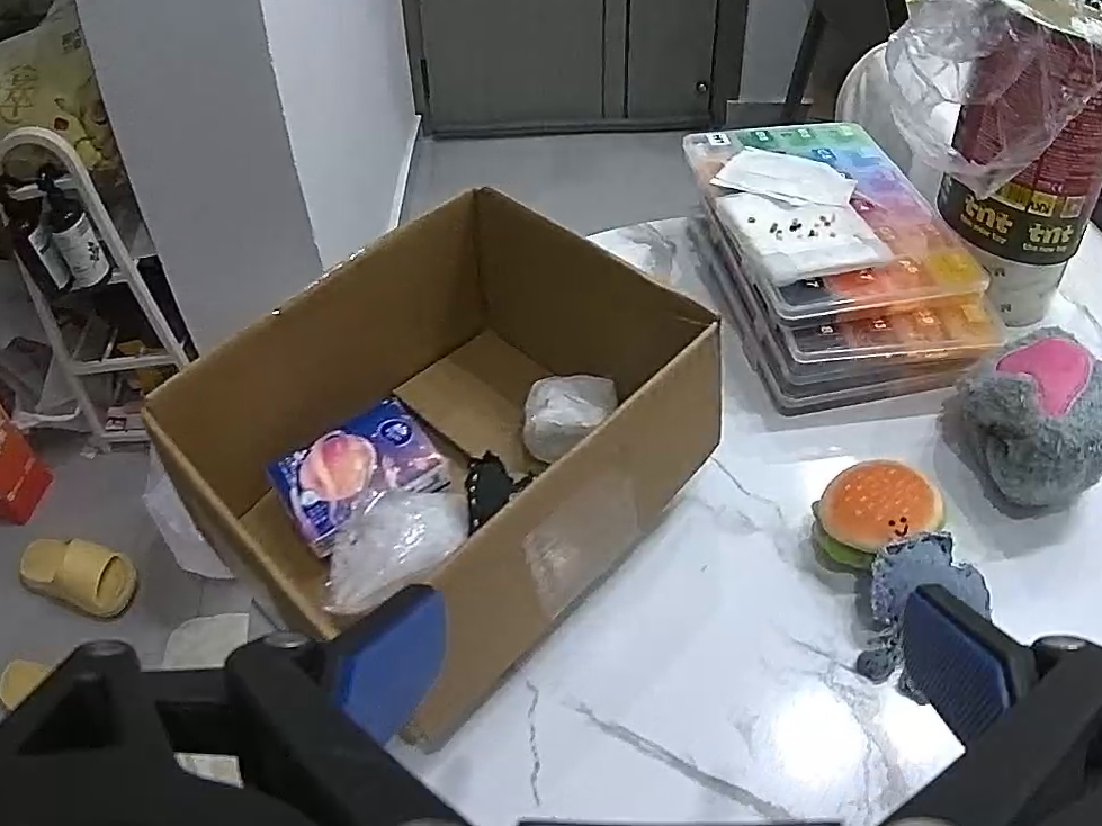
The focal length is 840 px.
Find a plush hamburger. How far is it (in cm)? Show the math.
Position in the image: (877, 501)
Endpoints: (815, 541), (926, 479)
Span in the image = √((926 - 815)² + (541 - 479)²) = 127 px
Physical span ≈ 6.0 cm
Distance from the camera = focal length · physical span / span in the image = 840 · 6.0 / 127 = 39.7 cm
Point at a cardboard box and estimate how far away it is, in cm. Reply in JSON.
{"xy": [476, 298], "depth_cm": 44.6}
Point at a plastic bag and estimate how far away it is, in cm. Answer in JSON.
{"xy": [996, 64], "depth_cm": 39.4}
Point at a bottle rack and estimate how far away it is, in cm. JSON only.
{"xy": [77, 364], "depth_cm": 108.7}
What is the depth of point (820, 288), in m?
0.432
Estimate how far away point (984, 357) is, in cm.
42.2
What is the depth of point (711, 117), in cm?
200.6
